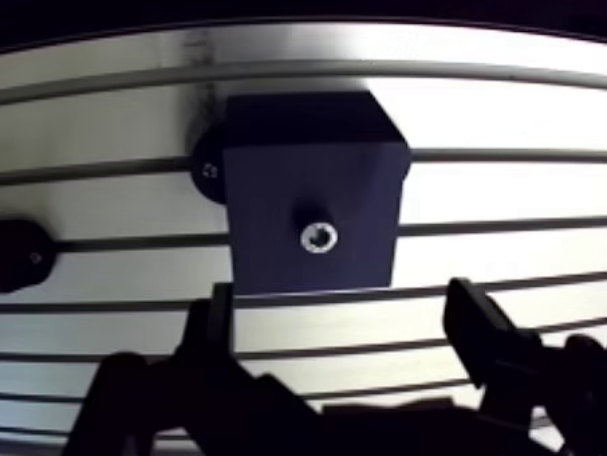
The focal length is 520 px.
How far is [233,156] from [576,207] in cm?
24.4

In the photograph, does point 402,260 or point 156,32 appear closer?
point 156,32

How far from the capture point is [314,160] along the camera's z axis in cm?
20.5

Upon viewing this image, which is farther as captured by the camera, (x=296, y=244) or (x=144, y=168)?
(x=144, y=168)

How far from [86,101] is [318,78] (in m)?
0.122

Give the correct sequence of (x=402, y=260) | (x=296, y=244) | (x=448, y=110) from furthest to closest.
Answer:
(x=402, y=260) → (x=448, y=110) → (x=296, y=244)

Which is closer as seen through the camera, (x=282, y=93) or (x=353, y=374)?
(x=282, y=93)

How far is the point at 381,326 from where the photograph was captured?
354 mm

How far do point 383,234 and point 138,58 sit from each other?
0.484 ft

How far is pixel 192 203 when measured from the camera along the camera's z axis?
28.9cm

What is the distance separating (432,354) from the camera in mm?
376

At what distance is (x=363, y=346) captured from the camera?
1.216 ft

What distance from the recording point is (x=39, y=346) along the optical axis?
0.337 meters

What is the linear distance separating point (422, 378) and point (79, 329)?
26.3cm

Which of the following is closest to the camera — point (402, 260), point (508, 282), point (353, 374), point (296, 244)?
point (296, 244)

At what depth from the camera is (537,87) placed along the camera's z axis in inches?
10.55

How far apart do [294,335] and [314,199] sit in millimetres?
162

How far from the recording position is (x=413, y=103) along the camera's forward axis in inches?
10.58

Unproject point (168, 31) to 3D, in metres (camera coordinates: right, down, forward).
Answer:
(-0.065, -0.098, 0.235)

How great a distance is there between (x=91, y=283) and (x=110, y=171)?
0.265ft

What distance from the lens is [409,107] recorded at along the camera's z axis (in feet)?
0.885

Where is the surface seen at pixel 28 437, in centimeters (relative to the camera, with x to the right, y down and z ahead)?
(-25.1, 19.6, 39.9)

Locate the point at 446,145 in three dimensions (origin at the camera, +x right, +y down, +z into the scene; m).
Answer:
(0.082, -0.047, 0.283)
